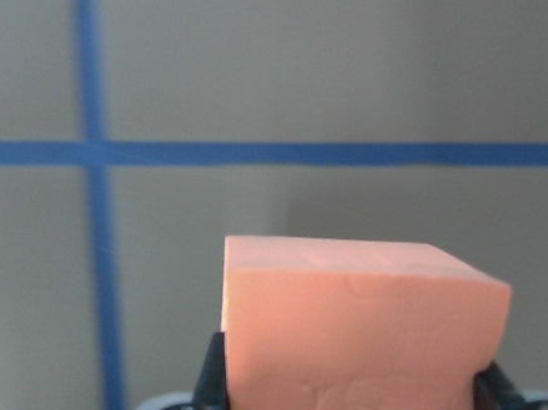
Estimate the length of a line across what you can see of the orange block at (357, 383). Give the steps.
Physical size ≈ 5.4 cm
Edges: (227, 379), (471, 388)
Apparent size = sqrt((471 - 227)^2 + (388 - 379)^2) = 244 px
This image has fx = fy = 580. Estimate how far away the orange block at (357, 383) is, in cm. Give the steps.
Depth = focal length * physical size / apparent size = 580 * 5.4 / 244 = 12.8 cm
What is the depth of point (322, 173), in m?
0.223
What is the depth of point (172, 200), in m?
0.219
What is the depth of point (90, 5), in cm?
21.5
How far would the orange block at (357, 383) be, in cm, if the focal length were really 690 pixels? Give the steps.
Depth = focal length * physical size / apparent size = 690 * 5.4 / 244 = 15.3 cm
